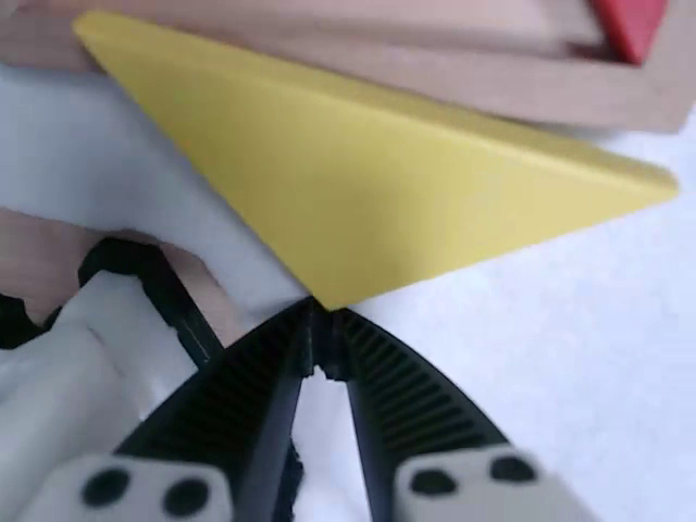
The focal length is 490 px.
<question>Find the distance between the yellow triangle seen at column 370, row 185 and the point at column 338, row 26. Roughly is fine.</question>
<answer>About 3 cm.</answer>
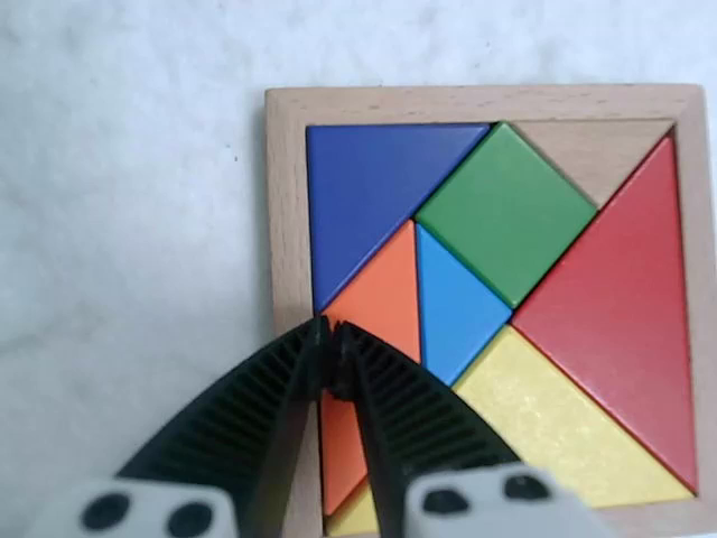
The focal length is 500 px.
<question>Find the distance between the red triangle seen at column 616, row 325 and the point at column 98, row 105. Roughly is fine.</question>
<answer>About 15 cm.</answer>
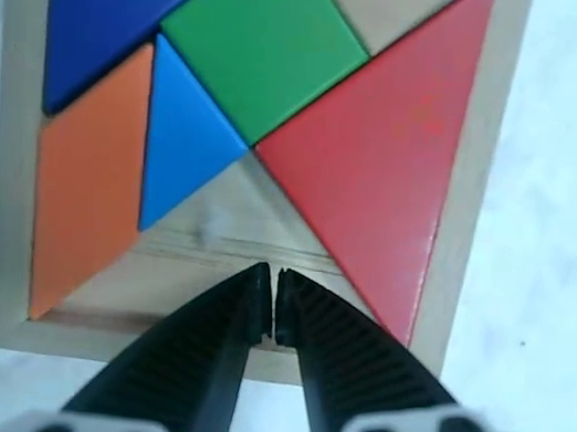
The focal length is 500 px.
<question>Find the distance between the point at column 19, row 0 and the tray seen at column 475, row 133. Roughly is fine.</question>
<answer>About 12 cm.</answer>
